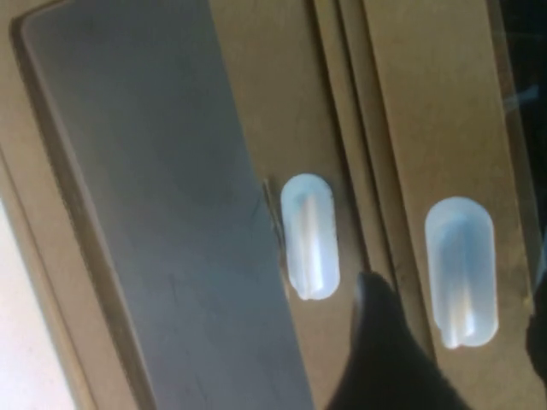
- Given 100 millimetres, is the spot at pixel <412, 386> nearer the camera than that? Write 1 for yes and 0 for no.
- 1
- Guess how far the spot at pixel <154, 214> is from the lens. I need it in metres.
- Roughly 0.191 metres.
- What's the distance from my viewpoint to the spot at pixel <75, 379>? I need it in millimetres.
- Roughly 219 millimetres.
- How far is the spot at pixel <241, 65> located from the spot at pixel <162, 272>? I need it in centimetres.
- Roughly 8.6 centimetres.
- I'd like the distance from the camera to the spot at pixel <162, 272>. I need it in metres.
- Roughly 0.196 metres.
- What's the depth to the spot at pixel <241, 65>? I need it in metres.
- Roughly 0.152 metres.
